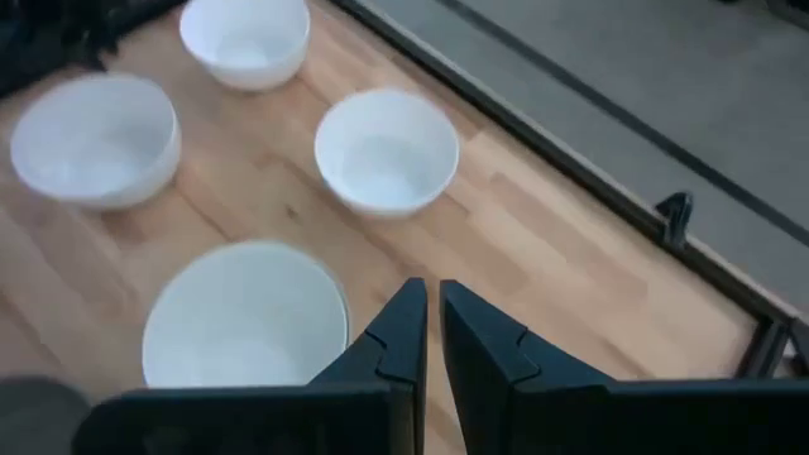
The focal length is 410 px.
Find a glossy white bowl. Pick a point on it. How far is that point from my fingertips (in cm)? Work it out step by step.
Where the fingertips would meet: at (443, 297), depth ≈ 10.9 cm
Glossy white bowl: at (248, 321), depth ≈ 41.0 cm
Ahead = object depth - fingertip depth = 41.0 - 10.9 = 30.1 cm
Right of the fingertips ≈ -16.5 cm
Down from the fingertips ≈ 7.6 cm
Straight-line distance = √(ahead² + right² + down²) = √(30.1² + (-16.5)² + 7.6²) = 35.2 cm
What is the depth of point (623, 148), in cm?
156.1
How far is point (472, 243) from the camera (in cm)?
48.0
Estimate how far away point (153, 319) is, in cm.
35.0
